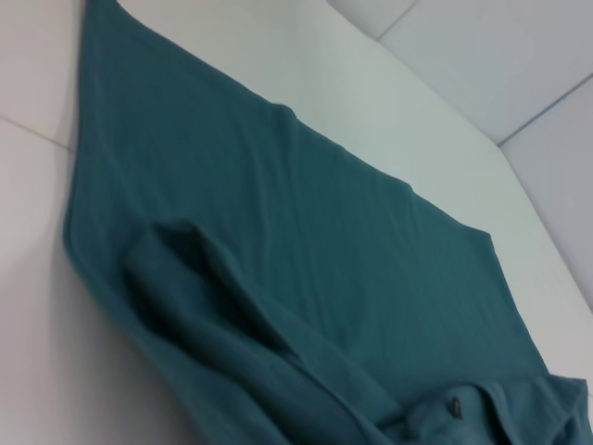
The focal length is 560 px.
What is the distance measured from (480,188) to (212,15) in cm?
50.3

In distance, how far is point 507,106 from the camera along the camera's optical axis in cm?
107.1

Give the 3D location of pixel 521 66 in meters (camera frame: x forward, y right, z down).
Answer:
(1.008, 0.407, -0.284)

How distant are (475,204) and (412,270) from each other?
32.0 centimetres

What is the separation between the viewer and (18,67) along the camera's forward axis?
1.006 ft

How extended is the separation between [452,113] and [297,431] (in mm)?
860

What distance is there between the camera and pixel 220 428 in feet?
0.811

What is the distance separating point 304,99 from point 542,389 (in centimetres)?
35.9

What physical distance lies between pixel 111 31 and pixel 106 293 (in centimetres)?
21.1

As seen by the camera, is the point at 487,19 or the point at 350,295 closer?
the point at 350,295

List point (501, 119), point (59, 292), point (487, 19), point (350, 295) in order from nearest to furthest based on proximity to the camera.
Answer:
point (59, 292) → point (350, 295) → point (487, 19) → point (501, 119)

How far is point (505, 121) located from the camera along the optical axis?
109.8cm

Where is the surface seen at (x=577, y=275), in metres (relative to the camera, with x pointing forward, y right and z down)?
(0.948, 0.477, 0.082)

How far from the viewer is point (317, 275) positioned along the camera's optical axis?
391 millimetres

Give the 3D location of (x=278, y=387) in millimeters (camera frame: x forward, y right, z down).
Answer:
(277, -6, 79)

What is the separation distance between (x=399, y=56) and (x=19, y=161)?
80.0 centimetres

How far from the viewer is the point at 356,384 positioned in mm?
342

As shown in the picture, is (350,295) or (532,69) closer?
(350,295)

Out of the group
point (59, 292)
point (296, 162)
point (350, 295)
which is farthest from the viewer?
point (296, 162)

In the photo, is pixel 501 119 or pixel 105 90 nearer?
pixel 105 90

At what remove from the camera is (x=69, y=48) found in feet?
1.143

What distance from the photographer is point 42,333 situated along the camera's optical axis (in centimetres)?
22.7

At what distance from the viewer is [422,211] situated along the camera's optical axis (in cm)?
60.9
